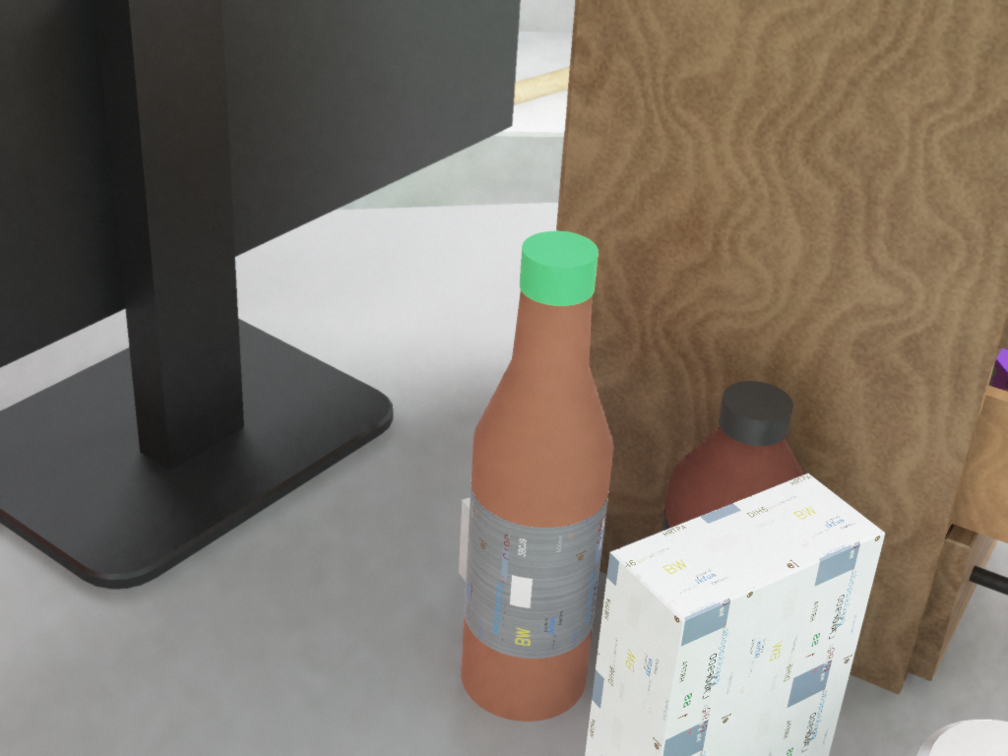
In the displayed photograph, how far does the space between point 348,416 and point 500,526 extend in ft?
0.834

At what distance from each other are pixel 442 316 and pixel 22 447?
0.946 feet

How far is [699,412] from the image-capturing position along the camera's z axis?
0.689m

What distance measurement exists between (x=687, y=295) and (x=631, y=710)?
0.215m

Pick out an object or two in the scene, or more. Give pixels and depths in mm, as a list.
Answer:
- bottle (538,497): 607 mm

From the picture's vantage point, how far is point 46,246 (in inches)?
27.98

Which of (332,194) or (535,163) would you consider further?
(535,163)

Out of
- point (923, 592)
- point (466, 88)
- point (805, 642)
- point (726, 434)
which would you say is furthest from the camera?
point (466, 88)

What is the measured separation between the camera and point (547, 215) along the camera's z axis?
1.106m

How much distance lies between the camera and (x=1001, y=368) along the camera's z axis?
0.708 m

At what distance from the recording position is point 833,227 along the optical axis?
2.003ft

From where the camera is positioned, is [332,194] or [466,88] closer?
[332,194]

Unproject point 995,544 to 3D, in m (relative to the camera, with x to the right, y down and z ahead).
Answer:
(0.264, 0.090, 0.791)

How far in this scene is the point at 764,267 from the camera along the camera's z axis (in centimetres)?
63.6

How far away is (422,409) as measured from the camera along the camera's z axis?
2.903 ft

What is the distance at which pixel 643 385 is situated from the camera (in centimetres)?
69.9

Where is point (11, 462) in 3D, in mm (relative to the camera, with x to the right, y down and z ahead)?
(-269, 46, 804)

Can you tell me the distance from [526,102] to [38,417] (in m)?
0.952
